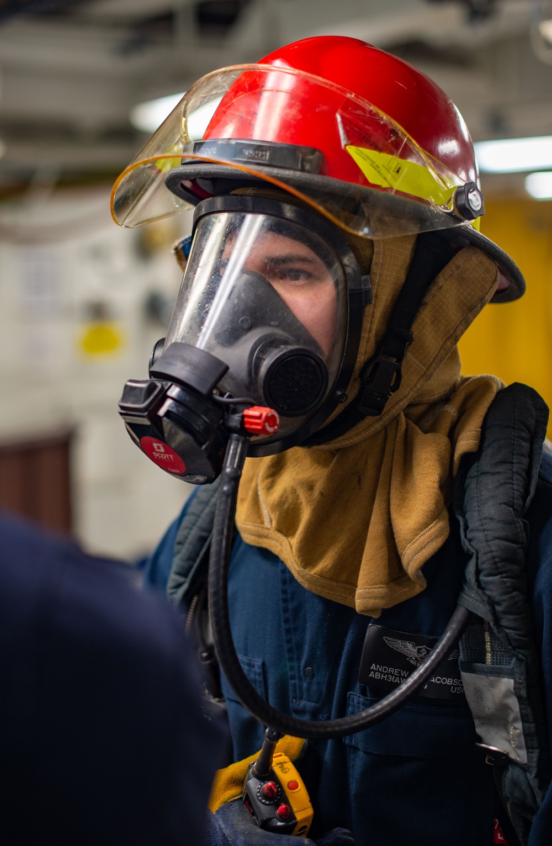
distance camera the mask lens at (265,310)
About 40.0 in.
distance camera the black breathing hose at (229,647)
About 35.0 in.
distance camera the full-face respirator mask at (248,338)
About 39.6 in.
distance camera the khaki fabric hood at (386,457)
About 41.9 in.
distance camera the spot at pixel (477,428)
About 40.5 in.
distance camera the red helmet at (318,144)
About 39.8 in.
